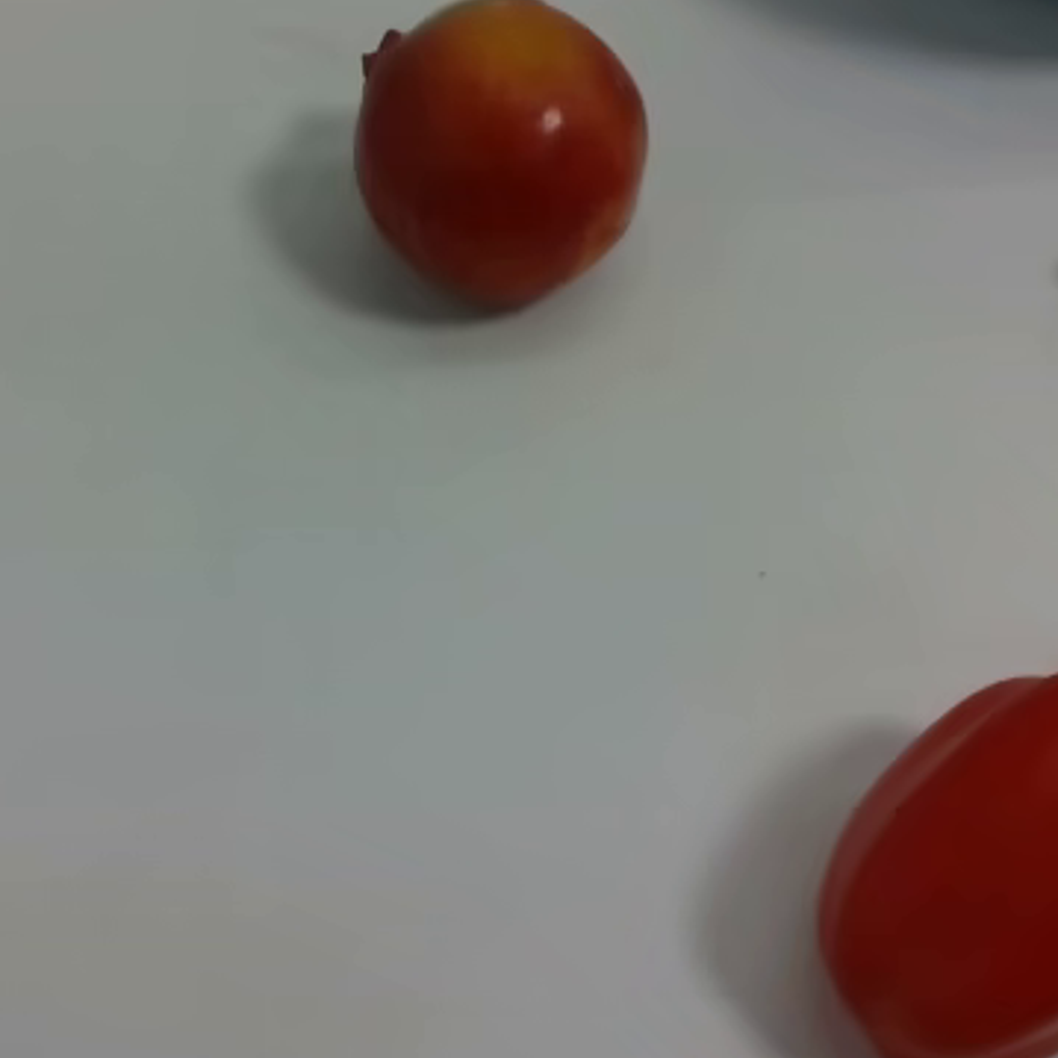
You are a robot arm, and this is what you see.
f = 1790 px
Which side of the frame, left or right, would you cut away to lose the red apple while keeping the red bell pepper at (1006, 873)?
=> Left
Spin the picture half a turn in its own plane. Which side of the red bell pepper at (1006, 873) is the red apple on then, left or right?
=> Right
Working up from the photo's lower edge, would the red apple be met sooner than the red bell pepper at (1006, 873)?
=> No
